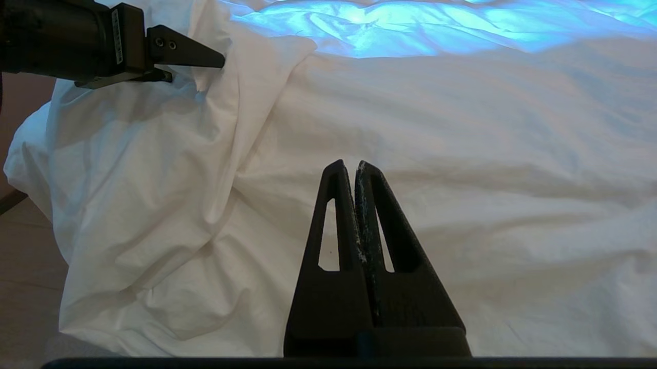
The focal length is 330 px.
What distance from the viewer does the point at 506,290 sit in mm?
281

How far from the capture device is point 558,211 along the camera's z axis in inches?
11.67

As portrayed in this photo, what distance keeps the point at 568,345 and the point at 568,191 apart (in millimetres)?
136

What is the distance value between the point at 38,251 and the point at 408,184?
1209 millimetres

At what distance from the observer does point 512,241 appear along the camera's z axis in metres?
0.291

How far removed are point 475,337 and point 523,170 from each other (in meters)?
0.165

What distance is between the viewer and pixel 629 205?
0.966 feet

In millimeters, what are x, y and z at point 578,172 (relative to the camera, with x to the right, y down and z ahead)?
(243, -12, 317)

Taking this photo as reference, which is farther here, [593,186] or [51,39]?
[593,186]

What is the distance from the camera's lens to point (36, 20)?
20.8 centimetres

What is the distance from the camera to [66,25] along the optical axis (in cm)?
22.0

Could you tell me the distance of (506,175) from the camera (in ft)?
1.051

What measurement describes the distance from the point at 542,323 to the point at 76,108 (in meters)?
0.467

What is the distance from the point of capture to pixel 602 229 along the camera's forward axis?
286mm

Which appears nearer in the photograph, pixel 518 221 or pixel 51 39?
pixel 51 39

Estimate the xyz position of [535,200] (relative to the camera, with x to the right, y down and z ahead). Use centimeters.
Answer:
(19.3, 1.4, 30.5)

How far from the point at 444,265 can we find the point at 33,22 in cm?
34.9

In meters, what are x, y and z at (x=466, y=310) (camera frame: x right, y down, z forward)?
(0.119, 0.109, 0.284)

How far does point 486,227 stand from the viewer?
0.298 m

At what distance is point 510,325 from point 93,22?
1.304 ft
